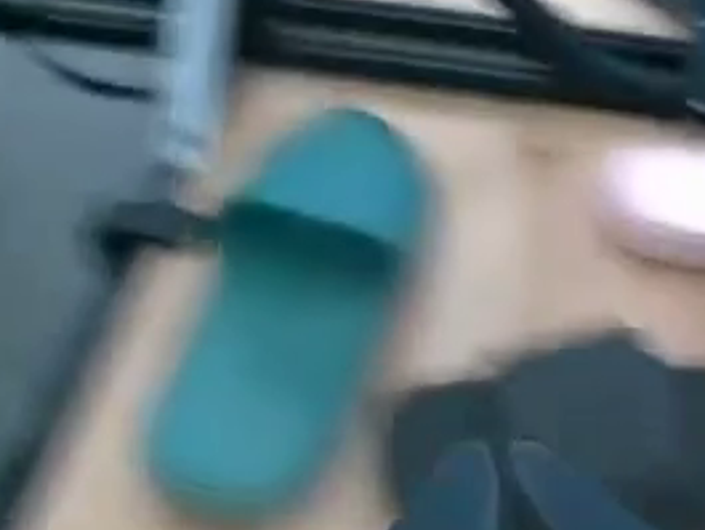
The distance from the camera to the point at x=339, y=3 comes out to 25 in.
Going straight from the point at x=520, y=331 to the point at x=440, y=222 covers 4 in.
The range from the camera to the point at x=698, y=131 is 22 in.
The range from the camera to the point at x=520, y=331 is 17 in.
